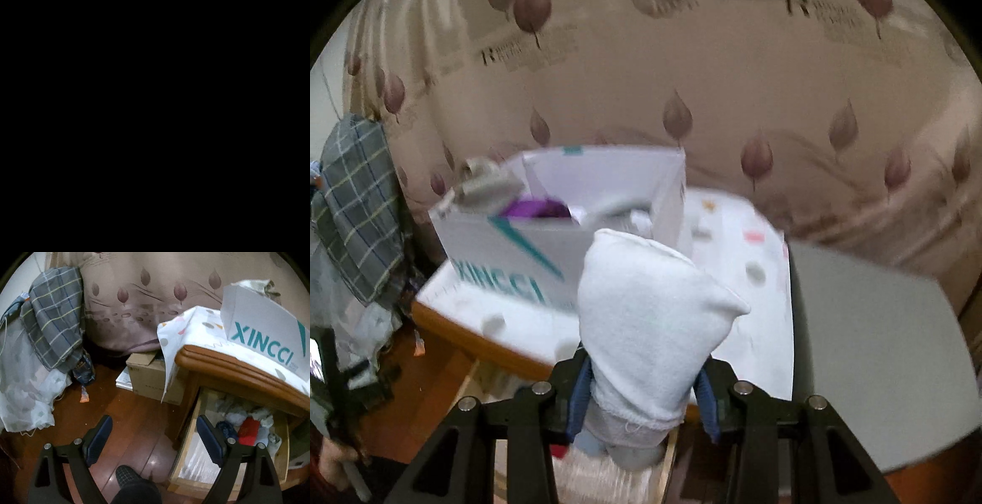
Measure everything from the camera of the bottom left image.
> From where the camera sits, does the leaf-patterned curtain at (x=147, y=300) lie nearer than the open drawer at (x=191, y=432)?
no
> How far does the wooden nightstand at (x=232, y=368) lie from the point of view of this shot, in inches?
5.6
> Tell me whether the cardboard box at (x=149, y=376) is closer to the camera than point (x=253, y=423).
no
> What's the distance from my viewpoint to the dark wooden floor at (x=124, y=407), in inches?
25.7
